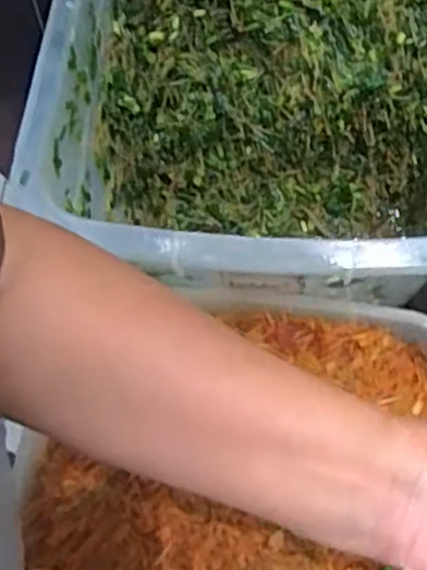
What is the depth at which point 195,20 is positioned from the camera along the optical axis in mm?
616

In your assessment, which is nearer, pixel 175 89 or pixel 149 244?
pixel 149 244

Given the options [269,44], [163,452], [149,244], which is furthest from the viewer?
[269,44]

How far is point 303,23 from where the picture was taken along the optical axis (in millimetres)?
592

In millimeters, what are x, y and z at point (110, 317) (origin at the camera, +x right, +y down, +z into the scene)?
(-45, 13, 346)

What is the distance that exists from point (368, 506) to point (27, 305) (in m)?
0.169

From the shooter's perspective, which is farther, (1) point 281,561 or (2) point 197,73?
(2) point 197,73

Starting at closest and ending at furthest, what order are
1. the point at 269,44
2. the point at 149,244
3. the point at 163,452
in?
the point at 163,452, the point at 149,244, the point at 269,44

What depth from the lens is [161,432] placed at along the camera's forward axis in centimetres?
33.9

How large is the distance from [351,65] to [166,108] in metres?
0.167

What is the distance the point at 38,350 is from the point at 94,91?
285mm

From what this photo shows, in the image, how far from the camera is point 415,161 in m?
0.634

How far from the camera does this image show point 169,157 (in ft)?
2.102

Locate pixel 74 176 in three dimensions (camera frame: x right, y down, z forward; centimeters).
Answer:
(-9.9, -7.9, 53.5)

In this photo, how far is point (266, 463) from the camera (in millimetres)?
332

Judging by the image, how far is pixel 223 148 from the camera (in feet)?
2.088

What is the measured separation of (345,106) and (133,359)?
35.5 centimetres

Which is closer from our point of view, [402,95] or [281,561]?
[281,561]

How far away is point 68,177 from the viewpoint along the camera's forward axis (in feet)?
1.711

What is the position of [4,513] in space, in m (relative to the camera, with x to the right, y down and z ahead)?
(-0.077, 0.083, 0.311)

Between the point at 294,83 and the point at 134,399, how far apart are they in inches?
13.81

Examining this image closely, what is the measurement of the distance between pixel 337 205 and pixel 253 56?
157 millimetres

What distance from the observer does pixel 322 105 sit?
606 millimetres
